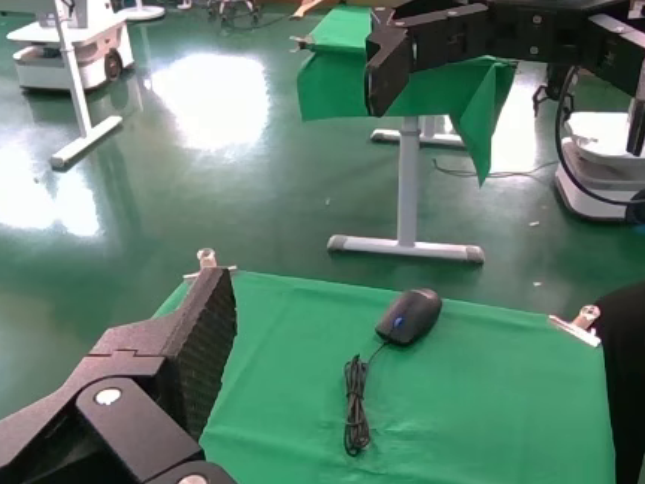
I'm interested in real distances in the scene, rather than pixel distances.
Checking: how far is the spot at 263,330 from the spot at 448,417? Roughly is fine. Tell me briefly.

Around 1 foot.

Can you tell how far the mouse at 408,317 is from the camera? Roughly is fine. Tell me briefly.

3 feet, roughly.

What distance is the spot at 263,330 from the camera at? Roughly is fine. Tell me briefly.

The spot at 263,330 sits about 3 feet away.

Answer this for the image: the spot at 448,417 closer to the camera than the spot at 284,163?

Yep.

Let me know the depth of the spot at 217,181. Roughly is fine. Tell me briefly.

The camera is 11 feet from the spot at 217,181.

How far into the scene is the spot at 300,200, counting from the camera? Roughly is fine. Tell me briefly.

Somewhere near 10 feet.

